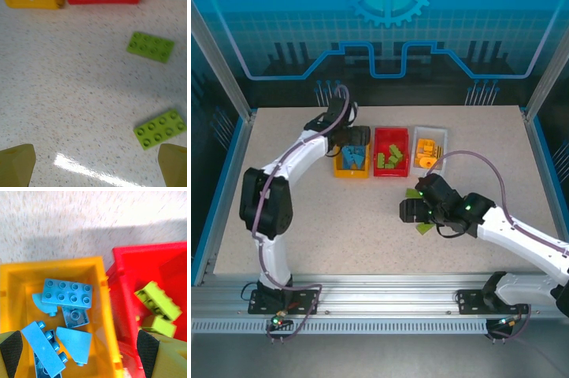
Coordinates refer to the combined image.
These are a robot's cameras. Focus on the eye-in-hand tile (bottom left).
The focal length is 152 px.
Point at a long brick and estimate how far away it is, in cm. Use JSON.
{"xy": [45, 349], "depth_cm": 17.1}
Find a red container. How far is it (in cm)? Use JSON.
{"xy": [155, 253], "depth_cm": 20.5}
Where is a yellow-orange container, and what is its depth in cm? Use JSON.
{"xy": [50, 265], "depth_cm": 17.6}
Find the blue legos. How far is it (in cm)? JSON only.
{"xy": [67, 293], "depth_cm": 19.3}
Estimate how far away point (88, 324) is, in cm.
23.2
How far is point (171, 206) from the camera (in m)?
0.317
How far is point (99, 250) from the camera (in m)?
0.274
